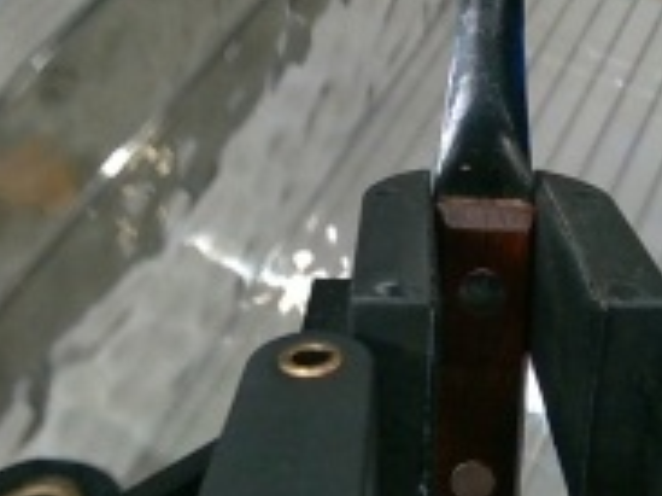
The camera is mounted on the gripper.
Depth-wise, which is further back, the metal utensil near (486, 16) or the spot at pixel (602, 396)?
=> The metal utensil near (486, 16) sits farther back.
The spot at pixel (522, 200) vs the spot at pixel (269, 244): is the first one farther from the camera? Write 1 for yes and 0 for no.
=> 0
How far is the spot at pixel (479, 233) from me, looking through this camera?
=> Approximately 9 cm.
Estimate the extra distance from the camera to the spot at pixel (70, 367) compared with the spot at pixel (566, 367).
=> 10 cm.
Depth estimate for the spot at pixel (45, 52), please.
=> That's 18 cm.
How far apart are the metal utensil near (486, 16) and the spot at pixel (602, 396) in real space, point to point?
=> That's roughly 5 cm.
